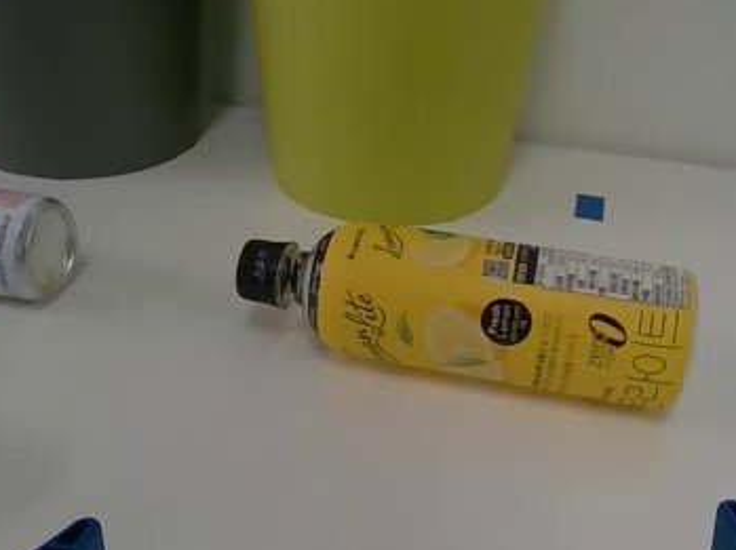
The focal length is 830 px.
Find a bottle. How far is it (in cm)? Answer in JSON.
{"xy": [509, 315], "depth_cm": 35.1}
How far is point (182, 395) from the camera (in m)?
0.368
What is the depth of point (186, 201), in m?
0.530
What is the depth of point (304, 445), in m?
0.347
